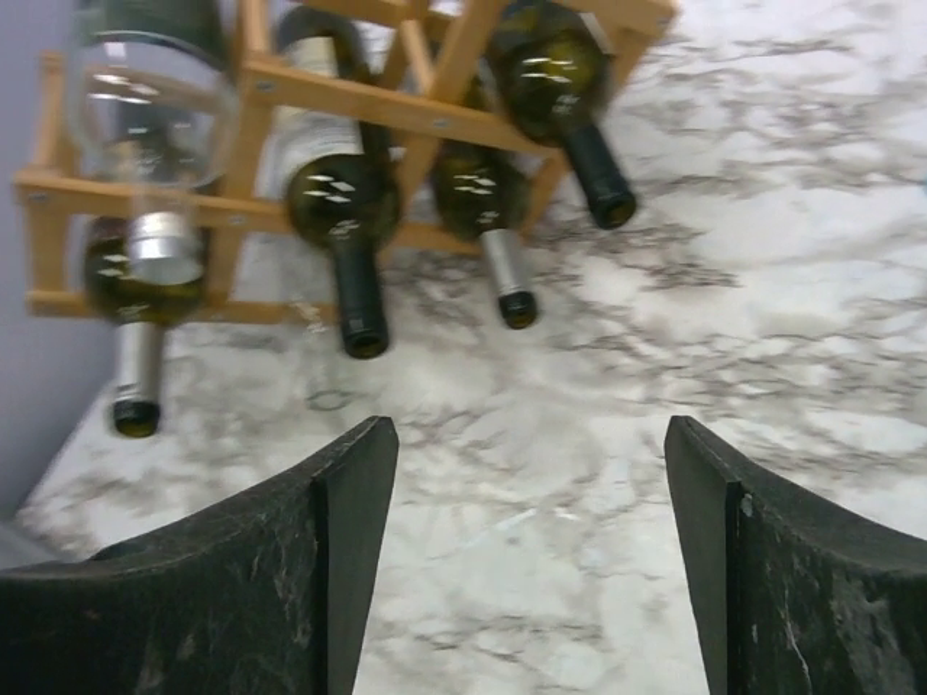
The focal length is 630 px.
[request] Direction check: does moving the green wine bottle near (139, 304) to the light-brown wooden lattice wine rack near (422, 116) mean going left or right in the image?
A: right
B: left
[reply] A
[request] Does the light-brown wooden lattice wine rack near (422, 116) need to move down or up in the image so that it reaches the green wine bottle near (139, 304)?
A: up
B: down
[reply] B
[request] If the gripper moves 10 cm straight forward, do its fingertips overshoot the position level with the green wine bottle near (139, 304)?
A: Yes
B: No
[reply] B
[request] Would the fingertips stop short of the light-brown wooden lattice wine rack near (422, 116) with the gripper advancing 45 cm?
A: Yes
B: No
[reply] B
